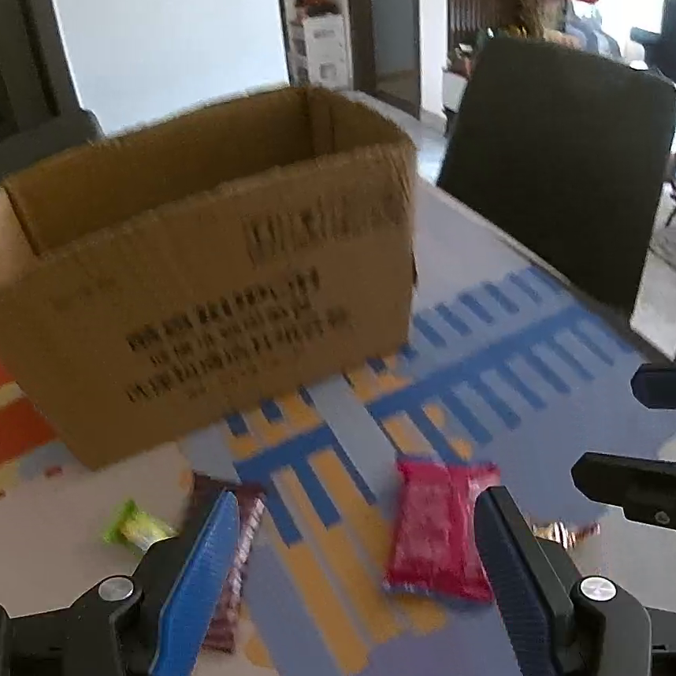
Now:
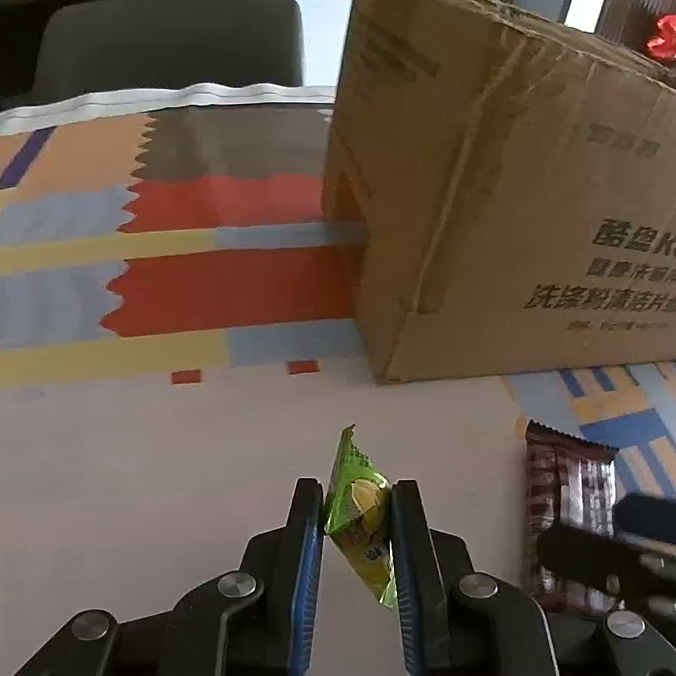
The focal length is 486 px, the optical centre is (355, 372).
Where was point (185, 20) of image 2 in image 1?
[8, 167]
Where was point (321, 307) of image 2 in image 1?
hidden
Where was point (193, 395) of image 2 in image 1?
[3, 506]
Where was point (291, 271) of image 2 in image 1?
hidden
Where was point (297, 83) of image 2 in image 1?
hidden
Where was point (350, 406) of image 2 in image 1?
[75, 491]
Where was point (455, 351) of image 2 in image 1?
[115, 440]
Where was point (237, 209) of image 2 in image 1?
hidden
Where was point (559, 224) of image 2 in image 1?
[95, 356]
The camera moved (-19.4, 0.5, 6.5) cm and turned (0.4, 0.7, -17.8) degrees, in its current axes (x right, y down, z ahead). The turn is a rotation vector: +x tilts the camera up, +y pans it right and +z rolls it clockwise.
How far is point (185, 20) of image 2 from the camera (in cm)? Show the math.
Match in image 1: (8, 167)
Lens distortion: too large to triangulate
Depth by eye ≈ 48.8 cm
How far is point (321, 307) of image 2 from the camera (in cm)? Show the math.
Match in image 1: hidden, so can't triangulate
Depth by eye ≈ 23.5 cm
